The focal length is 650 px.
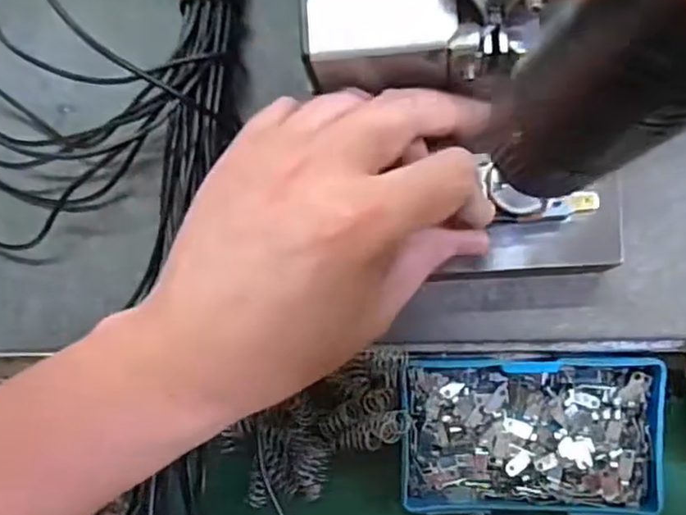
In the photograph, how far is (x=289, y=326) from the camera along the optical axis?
21.3cm

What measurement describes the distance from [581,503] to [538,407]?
0.048 m

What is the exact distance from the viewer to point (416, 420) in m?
0.302

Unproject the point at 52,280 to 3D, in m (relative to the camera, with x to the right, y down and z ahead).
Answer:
(-0.139, 0.012, 0.316)

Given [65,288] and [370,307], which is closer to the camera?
[370,307]

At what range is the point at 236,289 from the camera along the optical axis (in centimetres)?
21.5

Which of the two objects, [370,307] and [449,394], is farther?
[449,394]

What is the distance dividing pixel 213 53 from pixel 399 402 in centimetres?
17.4

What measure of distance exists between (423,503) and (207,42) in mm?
230

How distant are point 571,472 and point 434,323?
0.310ft

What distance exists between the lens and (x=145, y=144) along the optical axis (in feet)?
1.024

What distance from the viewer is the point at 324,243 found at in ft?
0.662

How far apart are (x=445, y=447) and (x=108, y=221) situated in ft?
0.643

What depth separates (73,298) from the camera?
1.048 ft

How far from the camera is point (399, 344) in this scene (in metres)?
0.299

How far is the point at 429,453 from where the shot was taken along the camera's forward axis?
30.3 centimetres

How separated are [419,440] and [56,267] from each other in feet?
0.631

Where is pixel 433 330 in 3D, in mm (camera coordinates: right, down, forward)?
(42, 35, 299)

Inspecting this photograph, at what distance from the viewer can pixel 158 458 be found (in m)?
0.216

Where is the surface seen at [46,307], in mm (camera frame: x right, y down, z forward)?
(-144, 26, 319)

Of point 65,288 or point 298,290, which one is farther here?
point 65,288
